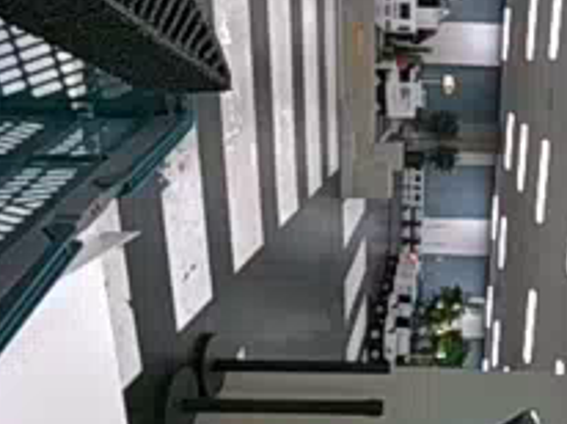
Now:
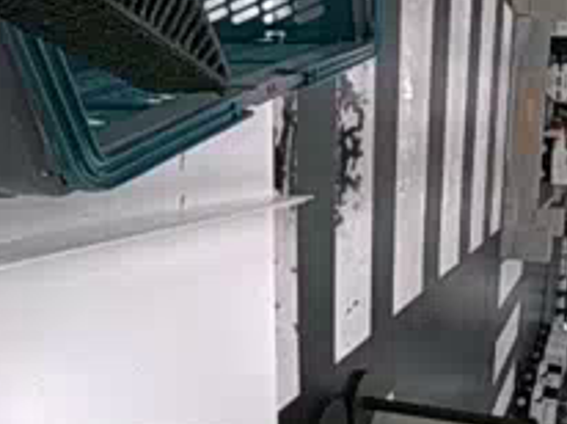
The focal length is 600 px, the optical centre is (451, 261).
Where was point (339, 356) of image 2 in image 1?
[182, 323]
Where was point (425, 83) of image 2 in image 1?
[244, 23]
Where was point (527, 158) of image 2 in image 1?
[360, 92]
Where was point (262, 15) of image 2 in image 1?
[65, 89]
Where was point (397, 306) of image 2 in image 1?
[238, 263]
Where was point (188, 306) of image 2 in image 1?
[23, 367]
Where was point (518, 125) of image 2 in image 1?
[349, 59]
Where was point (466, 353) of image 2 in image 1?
[315, 297]
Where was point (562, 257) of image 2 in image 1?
[404, 188]
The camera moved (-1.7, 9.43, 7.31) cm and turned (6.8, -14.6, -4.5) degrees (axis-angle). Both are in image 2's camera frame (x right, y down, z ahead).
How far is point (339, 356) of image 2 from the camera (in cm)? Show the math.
In image 1: (182, 323)
Lens distortion: small
Corrected for the turn = (182, 323) rotated by (-6.8, 14.6, 4.5) degrees = (341, 374)
Shift in y = 374 - 356 = 18 px
Pixels from centre = 374 - 261 = 113 px
Depth = (focal length × move down - pixels from centre × move ahead) / shift = (600 × 9.43 - 113 × 7.31) / 18 = (5658 - 826.03) / 18 = 4831.97 / 18 = 268.4 cm
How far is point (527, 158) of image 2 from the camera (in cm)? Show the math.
In image 1: (360, 92)
Lens distortion: small
Corrected for the turn = (360, 92) rotated by (-6.8, 14.6, 4.5) degrees = (525, 167)
Shift in y = 167 - 158 = 9 px, too small to triangulate
Estimated depth ≈ 698.9 cm
